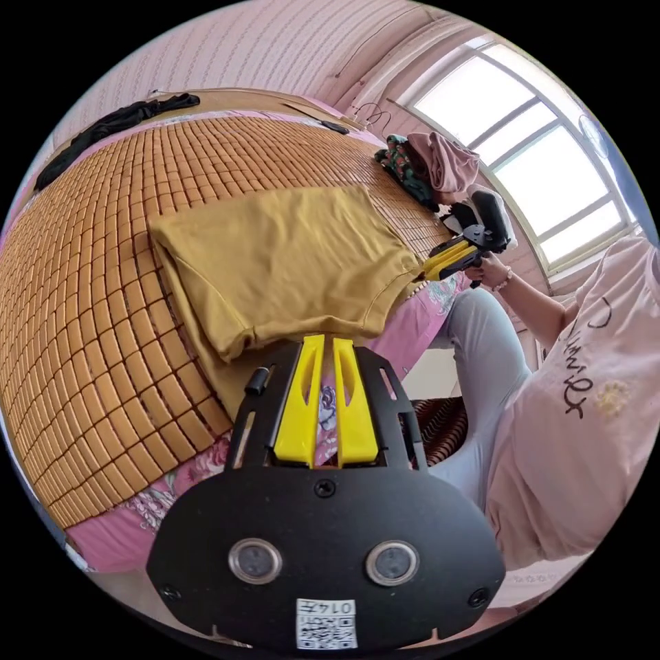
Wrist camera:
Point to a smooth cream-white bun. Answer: No smooth cream-white bun in view, so I can't say.
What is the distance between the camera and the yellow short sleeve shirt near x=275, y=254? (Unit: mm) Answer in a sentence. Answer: It's 286 millimeters away.
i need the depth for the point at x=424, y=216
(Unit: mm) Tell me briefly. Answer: 686 millimeters.
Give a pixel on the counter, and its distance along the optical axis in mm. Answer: I don't see any counter in this image.
